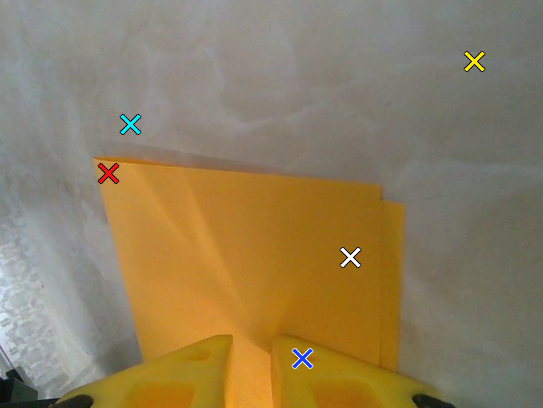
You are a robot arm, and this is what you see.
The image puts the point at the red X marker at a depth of 124 millimeters.
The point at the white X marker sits 71 millimeters from the camera.
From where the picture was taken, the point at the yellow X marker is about 50 millimeters away.
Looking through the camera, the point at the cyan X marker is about 110 millimeters away.
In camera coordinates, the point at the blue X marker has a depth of 79 millimeters.
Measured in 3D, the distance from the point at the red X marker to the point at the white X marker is 88 millimeters.
